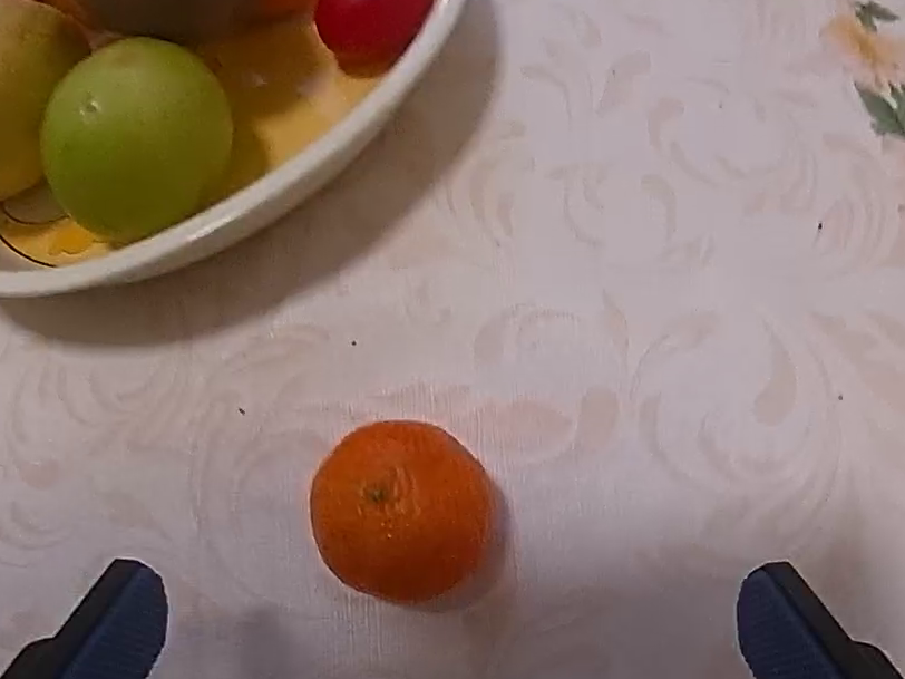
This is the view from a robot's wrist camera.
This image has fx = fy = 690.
Does the smaller green apple have to shift right or left so it's in the horizontal middle of the photo? Answer: right
Which direction on screen, down or up, brings the small orange at <402, 511> to the smaller green apple? Answer: up
Is the small orange at <402, 511> narrow enough to fit between fingers with a 1 inch opening? True or false? Answer: false
To put the small orange at <402, 511> where the smaller green apple is, should it go right or left in the photo? Answer: left
